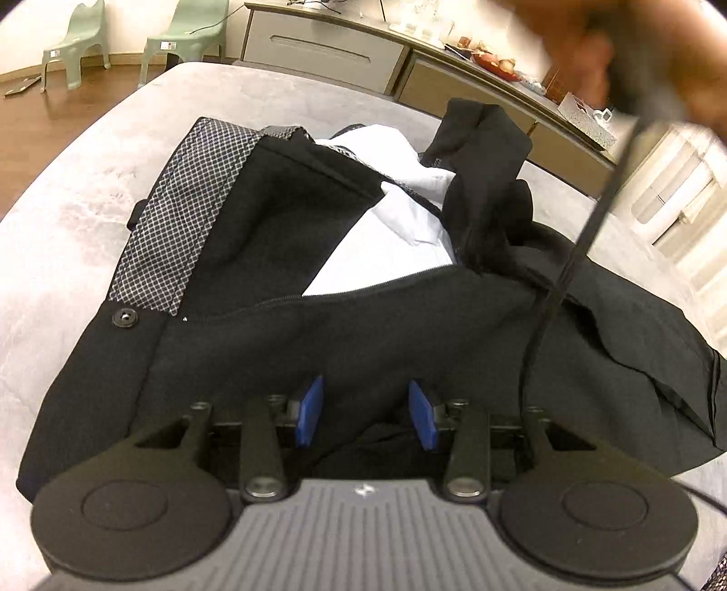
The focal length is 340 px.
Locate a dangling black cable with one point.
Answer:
(570, 269)

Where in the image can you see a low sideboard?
[327,46]

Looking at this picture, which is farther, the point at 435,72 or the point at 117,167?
the point at 435,72

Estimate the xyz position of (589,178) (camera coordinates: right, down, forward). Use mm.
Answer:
(1090, -622, 1297)

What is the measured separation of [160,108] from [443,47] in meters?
1.207

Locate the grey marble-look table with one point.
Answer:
(68, 237)

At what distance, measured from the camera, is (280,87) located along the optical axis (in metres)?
0.372

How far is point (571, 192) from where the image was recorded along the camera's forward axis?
485mm

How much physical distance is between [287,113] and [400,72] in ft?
3.410

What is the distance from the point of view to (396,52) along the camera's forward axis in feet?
3.305

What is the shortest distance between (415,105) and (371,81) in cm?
20.2

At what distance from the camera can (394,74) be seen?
108.4 cm

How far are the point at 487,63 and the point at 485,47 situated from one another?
229mm

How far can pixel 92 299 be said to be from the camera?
0.538 feet

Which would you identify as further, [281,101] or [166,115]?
[281,101]

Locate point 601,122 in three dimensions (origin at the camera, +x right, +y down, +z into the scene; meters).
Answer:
(1.056, -0.826, 1.067)

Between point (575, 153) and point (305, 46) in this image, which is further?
point (575, 153)

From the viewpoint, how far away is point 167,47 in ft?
2.979

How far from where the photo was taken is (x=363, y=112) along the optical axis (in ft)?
1.283

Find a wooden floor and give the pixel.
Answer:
(54,122)

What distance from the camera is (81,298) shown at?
0.161m
